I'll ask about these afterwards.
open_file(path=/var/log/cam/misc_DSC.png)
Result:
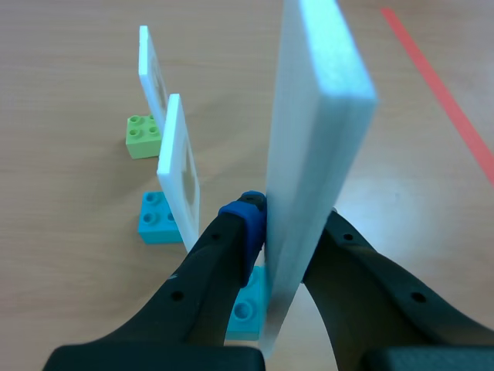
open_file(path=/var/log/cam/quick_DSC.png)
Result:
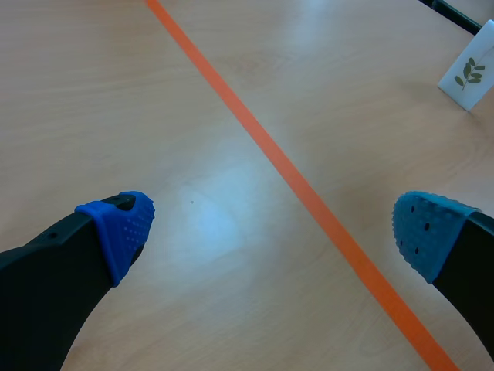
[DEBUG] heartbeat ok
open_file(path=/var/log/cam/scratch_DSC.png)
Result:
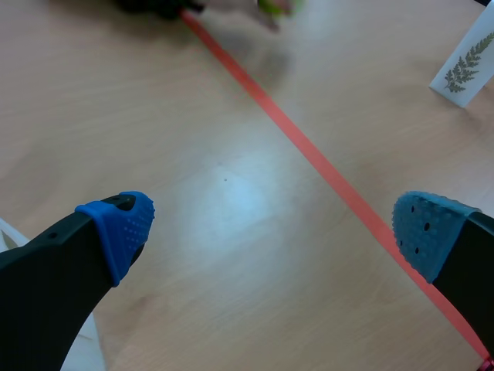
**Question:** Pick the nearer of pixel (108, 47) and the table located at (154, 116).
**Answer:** the table located at (154, 116)

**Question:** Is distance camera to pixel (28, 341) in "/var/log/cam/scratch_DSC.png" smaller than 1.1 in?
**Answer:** nope

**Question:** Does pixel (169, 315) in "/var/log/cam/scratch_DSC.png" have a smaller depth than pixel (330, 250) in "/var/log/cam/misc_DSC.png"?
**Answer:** nope

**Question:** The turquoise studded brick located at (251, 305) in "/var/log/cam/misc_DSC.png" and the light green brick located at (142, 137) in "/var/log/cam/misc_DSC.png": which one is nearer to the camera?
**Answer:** the turquoise studded brick

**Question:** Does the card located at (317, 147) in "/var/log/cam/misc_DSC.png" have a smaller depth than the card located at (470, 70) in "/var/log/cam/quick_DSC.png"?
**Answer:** yep

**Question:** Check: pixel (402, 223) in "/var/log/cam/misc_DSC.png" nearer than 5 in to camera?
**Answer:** nope

